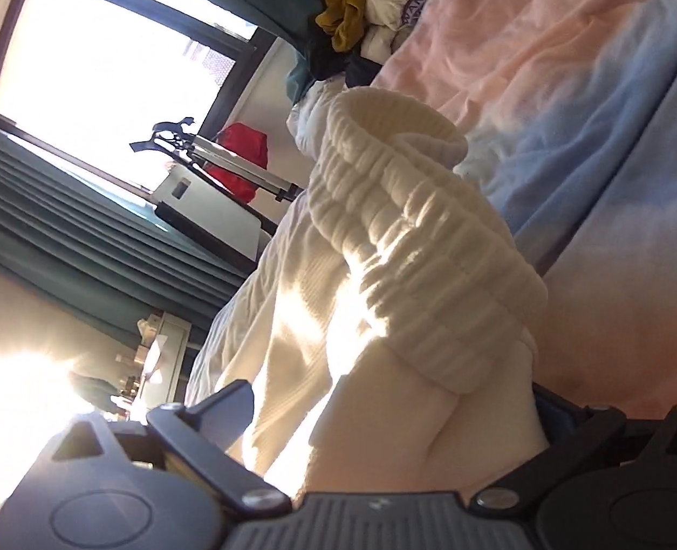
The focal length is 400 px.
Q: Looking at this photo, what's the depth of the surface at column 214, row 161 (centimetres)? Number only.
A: 132.4
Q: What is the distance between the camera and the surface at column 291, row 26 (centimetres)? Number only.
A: 119.0
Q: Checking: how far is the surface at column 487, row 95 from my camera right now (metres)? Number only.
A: 0.303
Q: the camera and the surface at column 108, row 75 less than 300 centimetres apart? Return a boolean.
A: true
